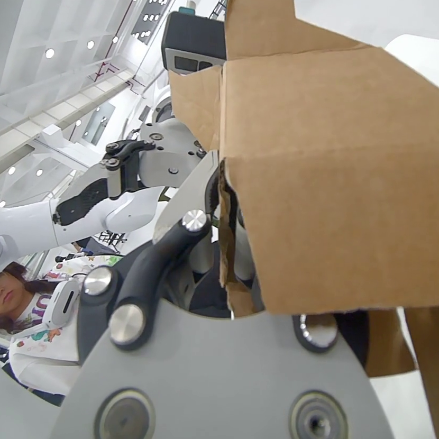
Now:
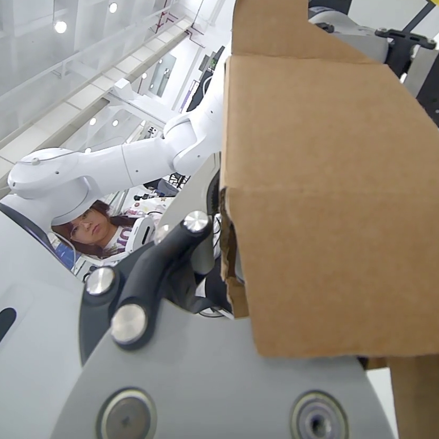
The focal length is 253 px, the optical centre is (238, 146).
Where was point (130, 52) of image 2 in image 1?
[64, 98]
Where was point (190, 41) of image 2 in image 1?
[130, 92]
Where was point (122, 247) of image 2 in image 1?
[38, 318]
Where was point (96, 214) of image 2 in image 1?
[10, 278]
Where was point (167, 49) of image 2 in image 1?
[106, 98]
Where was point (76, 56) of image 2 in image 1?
[1, 98]
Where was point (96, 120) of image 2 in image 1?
[16, 169]
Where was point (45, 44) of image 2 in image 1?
out of view
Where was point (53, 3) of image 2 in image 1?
out of view
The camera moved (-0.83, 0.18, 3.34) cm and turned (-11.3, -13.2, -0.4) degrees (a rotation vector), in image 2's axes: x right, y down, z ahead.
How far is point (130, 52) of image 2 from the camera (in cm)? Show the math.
In image 1: (64, 98)
Lens distortion: too large to triangulate
Depth by eye ~ 606.7 cm
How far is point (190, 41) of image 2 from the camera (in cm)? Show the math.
In image 1: (130, 92)
Lens distortion: small
With the camera's turn undone = (130, 92) rotated by (11.3, 13.2, 0.4) degrees = (190, 42)
Disparity in y = 42 - 41 = 1 px, too small to triangulate
Depth by eye ~ 608.4 cm
